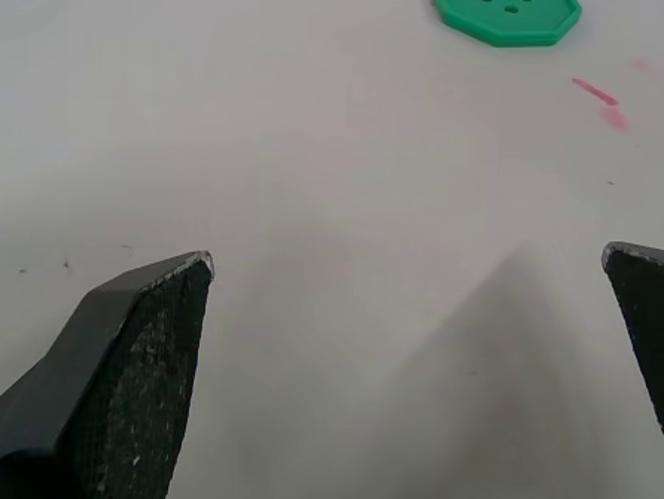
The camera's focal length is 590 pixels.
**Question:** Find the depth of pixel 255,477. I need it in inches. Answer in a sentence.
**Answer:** Pixel 255,477 sits 3.9 inches from the camera.

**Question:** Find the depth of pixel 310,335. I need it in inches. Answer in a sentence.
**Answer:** Pixel 310,335 sits 4.5 inches from the camera.

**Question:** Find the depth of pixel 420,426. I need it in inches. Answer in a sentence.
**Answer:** Pixel 420,426 sits 4.1 inches from the camera.

